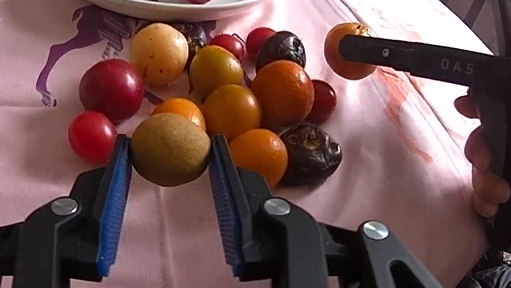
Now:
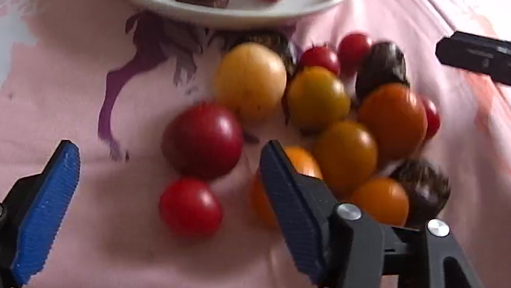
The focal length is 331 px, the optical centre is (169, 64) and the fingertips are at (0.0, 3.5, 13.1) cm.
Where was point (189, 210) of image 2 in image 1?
[91, 135]
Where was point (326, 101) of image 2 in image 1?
[220, 70]
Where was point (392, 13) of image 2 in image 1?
[312, 20]
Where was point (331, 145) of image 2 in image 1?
[216, 101]
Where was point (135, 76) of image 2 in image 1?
[73, 50]
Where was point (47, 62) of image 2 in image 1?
[6, 35]
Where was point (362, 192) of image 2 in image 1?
[240, 139]
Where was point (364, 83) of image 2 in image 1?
[261, 62]
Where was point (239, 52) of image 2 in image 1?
[150, 27]
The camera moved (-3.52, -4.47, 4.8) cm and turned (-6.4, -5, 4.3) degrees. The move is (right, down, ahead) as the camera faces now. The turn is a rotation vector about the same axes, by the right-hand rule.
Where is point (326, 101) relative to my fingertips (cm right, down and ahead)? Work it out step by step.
In image 1: (220, 70)
Lens distortion: too large to triangulate
Estimated depth ~ 16.6 cm
Right of the camera ~ 8.7 cm
Down from the camera ~ 2.0 cm
From the fingertips = (right, down, depth) - fingertips = (8.7, 2.0, 16.6) - (0.0, 3.5, 13.1) = (8.7, -1.5, 3.5) cm
Between the fingers? no
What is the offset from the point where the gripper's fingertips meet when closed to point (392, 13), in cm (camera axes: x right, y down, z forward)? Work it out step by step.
In image 1: (312, 20)
Lens distortion: too large to triangulate
Estimated depth ~ 26.1 cm
Right of the camera ~ 21.4 cm
Down from the camera ~ -4.9 cm
From the fingertips = (right, down, depth) - fingertips = (21.4, -4.9, 26.1) - (0.0, 3.5, 13.1) = (21.4, -8.4, 13.0) cm
Between the fingers? no
